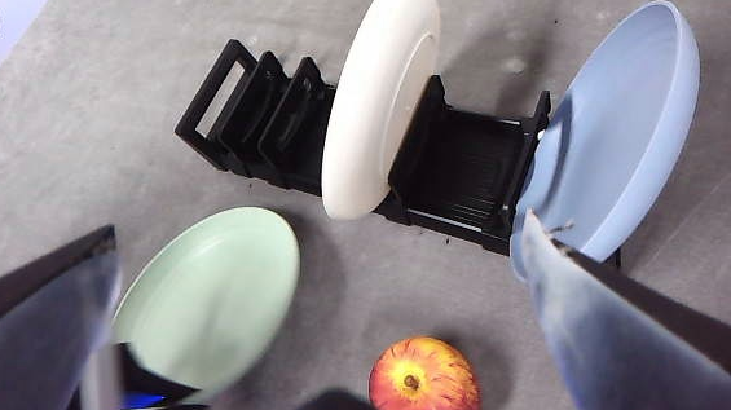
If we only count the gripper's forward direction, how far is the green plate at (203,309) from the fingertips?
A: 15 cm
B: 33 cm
B
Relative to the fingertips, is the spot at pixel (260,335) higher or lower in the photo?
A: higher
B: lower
B
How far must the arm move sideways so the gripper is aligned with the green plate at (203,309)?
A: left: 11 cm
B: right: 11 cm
A
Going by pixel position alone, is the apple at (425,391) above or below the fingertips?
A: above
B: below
B
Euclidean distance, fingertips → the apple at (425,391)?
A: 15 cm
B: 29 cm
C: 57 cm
B
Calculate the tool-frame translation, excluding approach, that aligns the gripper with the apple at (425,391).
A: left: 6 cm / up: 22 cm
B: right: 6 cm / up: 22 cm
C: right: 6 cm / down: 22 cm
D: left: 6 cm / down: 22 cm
C
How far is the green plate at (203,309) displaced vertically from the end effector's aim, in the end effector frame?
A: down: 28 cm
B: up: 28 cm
A
